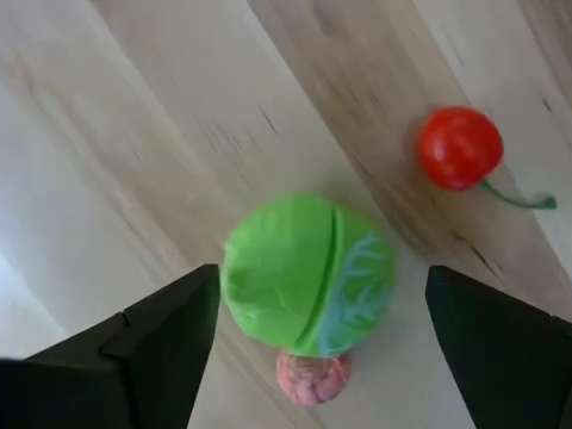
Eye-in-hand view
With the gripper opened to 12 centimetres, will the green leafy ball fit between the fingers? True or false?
true
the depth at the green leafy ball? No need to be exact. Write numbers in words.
ten centimetres
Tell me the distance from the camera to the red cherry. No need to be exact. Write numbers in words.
eleven centimetres
